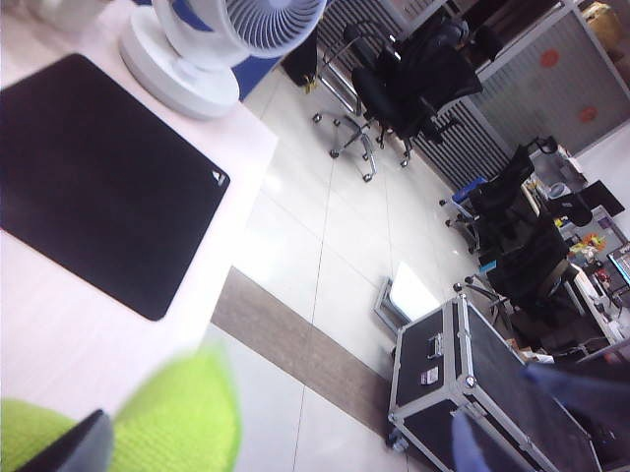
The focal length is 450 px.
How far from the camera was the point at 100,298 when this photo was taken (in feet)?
1.435

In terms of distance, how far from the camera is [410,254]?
322.4 cm

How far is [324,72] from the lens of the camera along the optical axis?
13.355 ft

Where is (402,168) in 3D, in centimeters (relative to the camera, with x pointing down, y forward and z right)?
(-66.1, 429.7, 75.8)

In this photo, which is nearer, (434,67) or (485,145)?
(434,67)

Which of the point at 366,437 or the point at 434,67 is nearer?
the point at 366,437

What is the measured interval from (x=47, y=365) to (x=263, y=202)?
184.3 cm

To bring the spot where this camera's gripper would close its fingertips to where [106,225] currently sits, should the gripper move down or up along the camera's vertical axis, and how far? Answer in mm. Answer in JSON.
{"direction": "up", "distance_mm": 51}

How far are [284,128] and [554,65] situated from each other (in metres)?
2.874

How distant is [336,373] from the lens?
1.847m

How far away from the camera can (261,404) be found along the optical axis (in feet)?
4.850

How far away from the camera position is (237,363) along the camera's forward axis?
150.5 centimetres

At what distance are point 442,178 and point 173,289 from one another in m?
4.738

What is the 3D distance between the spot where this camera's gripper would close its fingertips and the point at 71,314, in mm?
384

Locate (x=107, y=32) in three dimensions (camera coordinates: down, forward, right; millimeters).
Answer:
(-318, 698, -335)

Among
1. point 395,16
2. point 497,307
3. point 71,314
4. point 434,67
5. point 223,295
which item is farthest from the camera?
point 395,16

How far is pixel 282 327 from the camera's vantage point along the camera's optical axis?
1.760 meters

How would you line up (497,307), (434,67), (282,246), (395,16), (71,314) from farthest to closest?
(395,16) → (497,307) → (434,67) → (282,246) → (71,314)

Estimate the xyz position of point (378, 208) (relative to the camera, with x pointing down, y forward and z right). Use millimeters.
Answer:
(-207, 3263, 403)

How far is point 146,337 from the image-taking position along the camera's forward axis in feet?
1.474

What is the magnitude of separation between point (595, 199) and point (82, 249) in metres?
4.663

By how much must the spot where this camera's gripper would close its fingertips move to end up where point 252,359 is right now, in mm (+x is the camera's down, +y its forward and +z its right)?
(389, 1466, -238)

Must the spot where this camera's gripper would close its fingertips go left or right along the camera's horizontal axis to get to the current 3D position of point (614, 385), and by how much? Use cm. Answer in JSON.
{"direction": "right", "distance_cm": 11.1}

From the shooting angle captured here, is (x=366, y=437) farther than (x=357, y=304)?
No

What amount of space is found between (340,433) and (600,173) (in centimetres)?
397.4

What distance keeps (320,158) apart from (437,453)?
1920 mm

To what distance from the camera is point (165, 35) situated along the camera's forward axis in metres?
0.704
